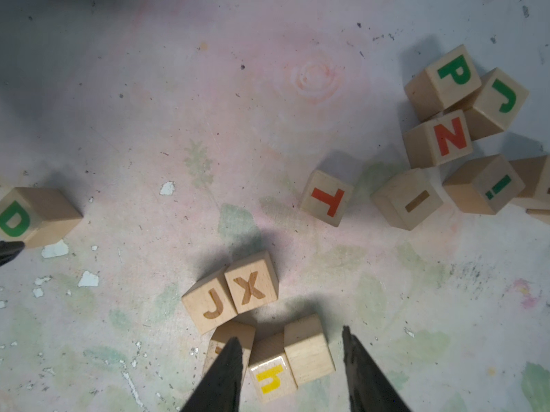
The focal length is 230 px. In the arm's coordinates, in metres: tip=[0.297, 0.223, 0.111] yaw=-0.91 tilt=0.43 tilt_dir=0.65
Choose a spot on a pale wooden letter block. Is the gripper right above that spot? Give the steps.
Pale wooden letter block: pixel (406, 201)
Spot straight below the gripper: (290, 272)
Offset right in the image ≈ 0.079 m
Offset up in the image ≈ 0.055 m
Image right, in the arm's axes = (cos(yaw), sin(yaw)) = (cos(-0.91), sin(-0.91)) = (0.614, -0.790)
Image up, in the arm's axes = (-sin(yaw), cos(yaw)) = (0.790, 0.614)
Move = offset right × image right + offset up × image up = 0.079 × (0.614, -0.790) + 0.055 × (0.790, 0.614) = (0.092, -0.029) m
Target = tip + move = (0.297, 0.223) + (0.092, -0.029) = (0.389, 0.194) m
Distance to move = √(0.092² + (-0.029)²) = 0.096 m
Lined up (within 0.02 m)? 0.096 ≥ 0.02, so no
